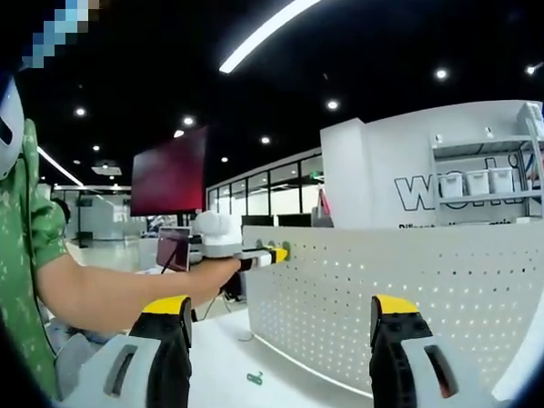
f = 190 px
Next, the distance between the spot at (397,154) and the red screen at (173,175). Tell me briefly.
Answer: Around 268.2 centimetres.
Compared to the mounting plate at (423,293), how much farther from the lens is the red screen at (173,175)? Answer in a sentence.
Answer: The red screen at (173,175) is farther by 55.7 centimetres.
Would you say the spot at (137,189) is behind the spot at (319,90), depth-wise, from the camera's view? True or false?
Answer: False.
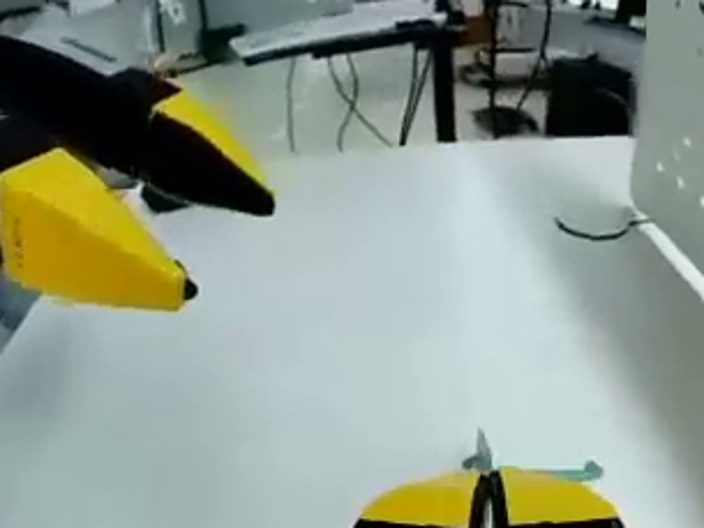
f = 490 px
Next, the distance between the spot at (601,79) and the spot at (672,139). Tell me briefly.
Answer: Around 217.8 centimetres.
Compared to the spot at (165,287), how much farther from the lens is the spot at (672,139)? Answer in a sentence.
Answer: The spot at (672,139) is farther by 12.9 centimetres.
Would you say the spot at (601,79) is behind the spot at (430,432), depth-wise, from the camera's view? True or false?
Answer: True.
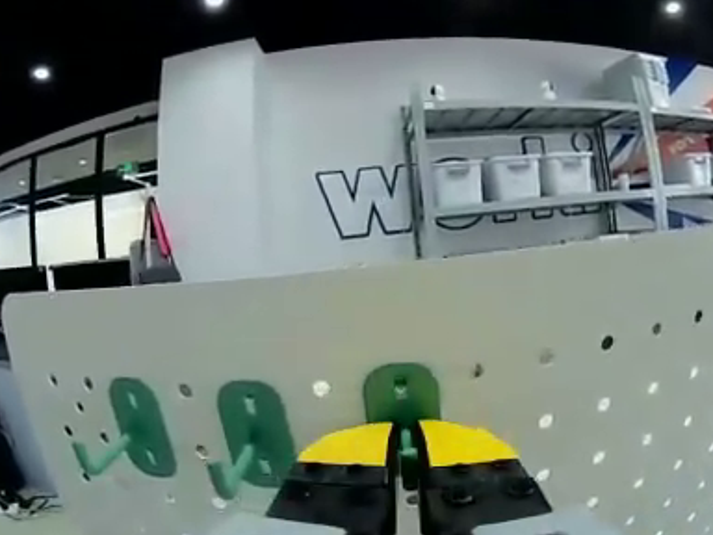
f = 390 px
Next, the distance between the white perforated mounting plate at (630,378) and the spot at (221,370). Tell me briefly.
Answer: Around 15.2 centimetres.
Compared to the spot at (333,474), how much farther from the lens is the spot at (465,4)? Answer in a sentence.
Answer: The spot at (465,4) is farther by 225.3 centimetres.
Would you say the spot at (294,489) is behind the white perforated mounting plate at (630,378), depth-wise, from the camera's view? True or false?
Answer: False.
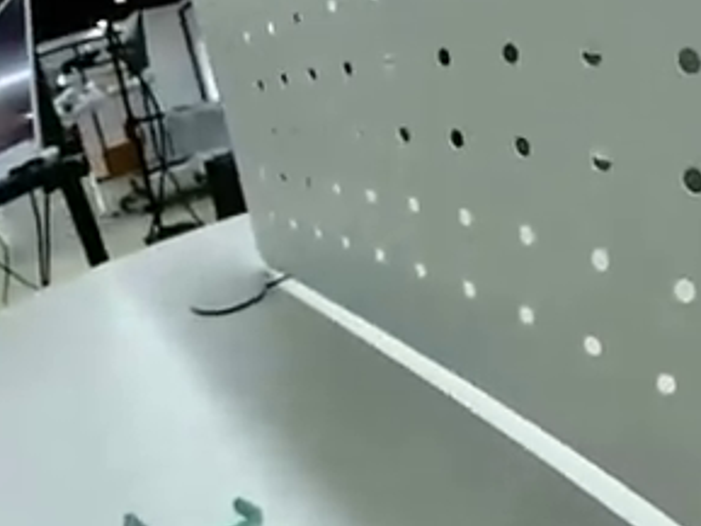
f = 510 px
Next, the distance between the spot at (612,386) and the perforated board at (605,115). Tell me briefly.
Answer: Around 7.3 centimetres.
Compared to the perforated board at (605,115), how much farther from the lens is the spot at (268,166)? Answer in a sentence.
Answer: The spot at (268,166) is farther by 17.0 centimetres.
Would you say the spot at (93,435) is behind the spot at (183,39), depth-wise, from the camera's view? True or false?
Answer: False.
